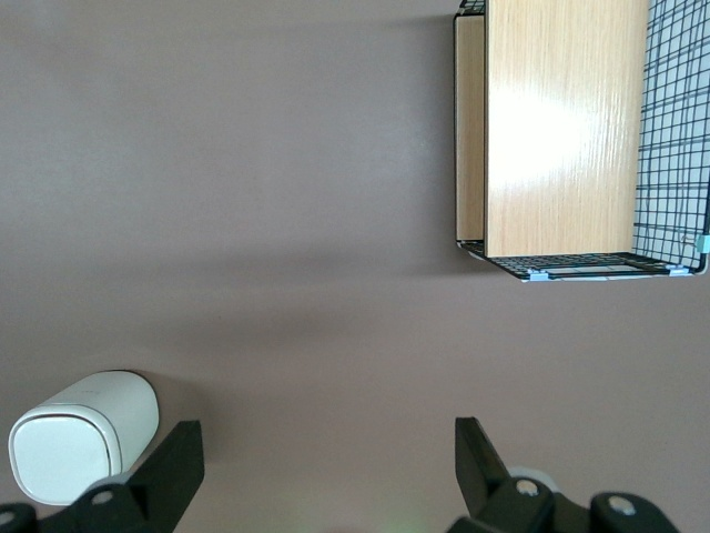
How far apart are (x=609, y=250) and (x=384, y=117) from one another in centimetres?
32.6

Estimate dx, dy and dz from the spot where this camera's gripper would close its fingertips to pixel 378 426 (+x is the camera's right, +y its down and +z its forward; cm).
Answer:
(3.9, 19.5, 50.8)

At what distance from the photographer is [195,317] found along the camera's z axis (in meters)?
0.634

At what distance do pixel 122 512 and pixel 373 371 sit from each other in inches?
22.53

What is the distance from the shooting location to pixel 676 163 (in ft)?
1.313

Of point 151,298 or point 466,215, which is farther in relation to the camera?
point 151,298

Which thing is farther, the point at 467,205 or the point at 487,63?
the point at 467,205

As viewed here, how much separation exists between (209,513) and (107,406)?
278 mm

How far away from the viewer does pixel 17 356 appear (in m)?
0.647

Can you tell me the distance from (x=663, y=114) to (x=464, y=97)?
23.1 centimetres

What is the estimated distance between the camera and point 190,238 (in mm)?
614

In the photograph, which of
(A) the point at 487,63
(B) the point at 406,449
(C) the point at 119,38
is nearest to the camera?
(A) the point at 487,63

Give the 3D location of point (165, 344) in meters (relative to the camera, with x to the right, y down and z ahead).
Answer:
(-0.293, 0.117, 0.642)

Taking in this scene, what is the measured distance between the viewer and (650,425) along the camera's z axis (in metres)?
0.660

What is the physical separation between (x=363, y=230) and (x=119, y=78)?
0.392m

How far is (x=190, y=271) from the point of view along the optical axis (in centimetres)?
62.2

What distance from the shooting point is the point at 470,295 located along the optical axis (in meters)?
0.626

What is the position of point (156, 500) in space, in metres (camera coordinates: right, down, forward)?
(-0.052, 0.059, 0.108)

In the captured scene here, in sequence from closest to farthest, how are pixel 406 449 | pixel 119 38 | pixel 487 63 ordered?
1. pixel 487 63
2. pixel 119 38
3. pixel 406 449

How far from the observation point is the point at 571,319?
0.631 m

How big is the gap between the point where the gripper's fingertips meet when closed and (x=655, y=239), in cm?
41.3

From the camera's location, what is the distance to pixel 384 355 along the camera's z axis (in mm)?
643

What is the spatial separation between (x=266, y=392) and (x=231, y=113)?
0.410 meters

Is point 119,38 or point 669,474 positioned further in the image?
point 669,474

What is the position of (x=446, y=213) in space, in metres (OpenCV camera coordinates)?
(0.122, -0.076, 0.605)

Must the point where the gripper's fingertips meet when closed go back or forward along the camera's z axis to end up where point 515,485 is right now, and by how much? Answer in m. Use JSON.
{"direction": "back", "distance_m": 0.060}

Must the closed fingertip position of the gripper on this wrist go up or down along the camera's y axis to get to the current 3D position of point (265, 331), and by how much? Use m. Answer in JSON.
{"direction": "down", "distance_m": 0.042}
